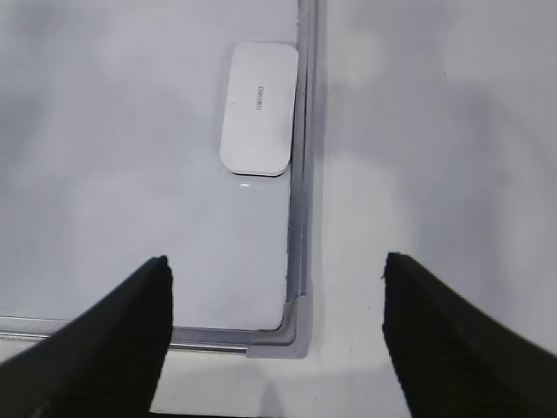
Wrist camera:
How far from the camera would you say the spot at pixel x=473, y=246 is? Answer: 368 millimetres
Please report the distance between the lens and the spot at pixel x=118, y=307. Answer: 89 millimetres
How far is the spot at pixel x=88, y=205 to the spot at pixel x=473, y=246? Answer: 339 millimetres
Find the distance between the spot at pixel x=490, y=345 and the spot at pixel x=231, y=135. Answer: 324 millimetres
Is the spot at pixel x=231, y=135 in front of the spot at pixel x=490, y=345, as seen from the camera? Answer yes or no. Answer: no
